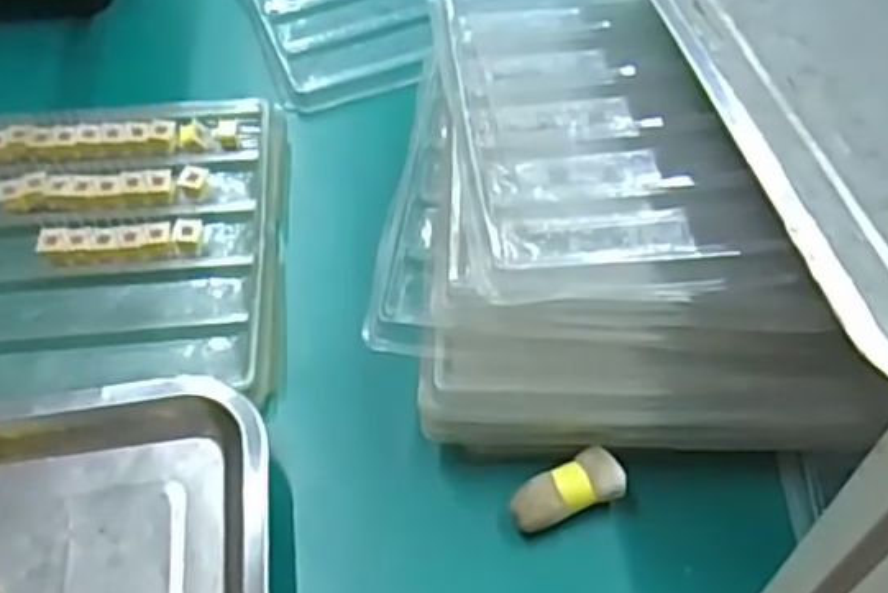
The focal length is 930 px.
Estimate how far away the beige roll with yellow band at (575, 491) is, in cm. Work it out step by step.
Edge pixels: (510, 514), (622, 467)
True size ≈ 5.3 cm
Apparent size = √((622 - 510)² + (514 - 467)²) = 121 px
Distance = focal length · true size / apparent size = 930 · 5.3 / 121 = 40.7 cm
